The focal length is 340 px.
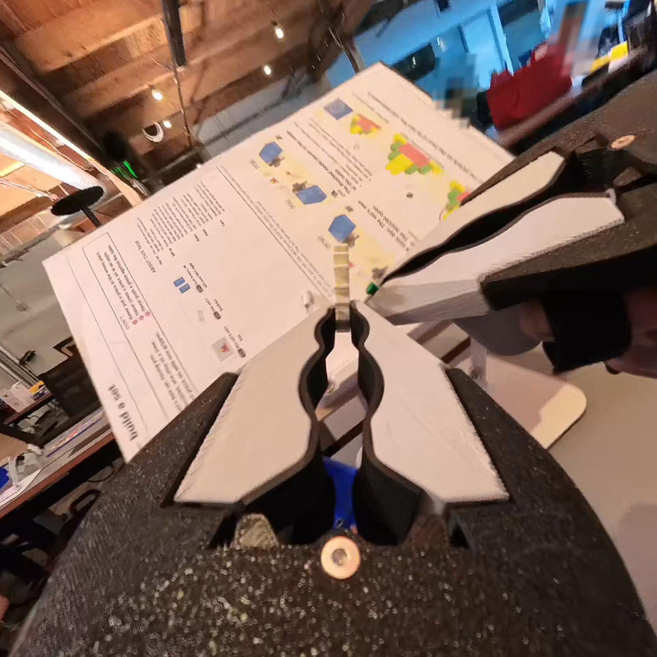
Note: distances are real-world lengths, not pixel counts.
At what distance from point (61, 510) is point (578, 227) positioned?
3.053m

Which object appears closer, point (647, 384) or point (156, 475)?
point (156, 475)

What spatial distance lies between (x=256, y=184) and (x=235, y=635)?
14.81 inches

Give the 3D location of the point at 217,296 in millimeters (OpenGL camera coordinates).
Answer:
(-100, 28, -313)

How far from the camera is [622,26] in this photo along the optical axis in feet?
7.090

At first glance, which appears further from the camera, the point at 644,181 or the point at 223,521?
the point at 644,181

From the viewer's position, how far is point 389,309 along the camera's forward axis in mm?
144

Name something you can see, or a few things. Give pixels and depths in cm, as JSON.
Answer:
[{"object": "white snowflake connector", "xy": [340, 274], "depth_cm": 13.6}]

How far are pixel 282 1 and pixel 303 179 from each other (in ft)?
21.131

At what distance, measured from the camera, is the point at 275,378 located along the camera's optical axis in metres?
0.093

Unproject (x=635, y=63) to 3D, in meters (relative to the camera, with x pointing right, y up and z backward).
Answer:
(1.973, 1.692, -2.121)

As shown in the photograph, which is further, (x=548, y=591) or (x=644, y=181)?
(x=644, y=181)

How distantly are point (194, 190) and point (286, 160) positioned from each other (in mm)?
102

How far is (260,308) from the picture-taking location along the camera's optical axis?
30.3 centimetres

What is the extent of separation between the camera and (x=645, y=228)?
8.3 cm

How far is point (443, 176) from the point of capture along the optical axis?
0.333 metres

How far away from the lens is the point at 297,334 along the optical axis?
11.2 centimetres

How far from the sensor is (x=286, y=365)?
0.098 meters
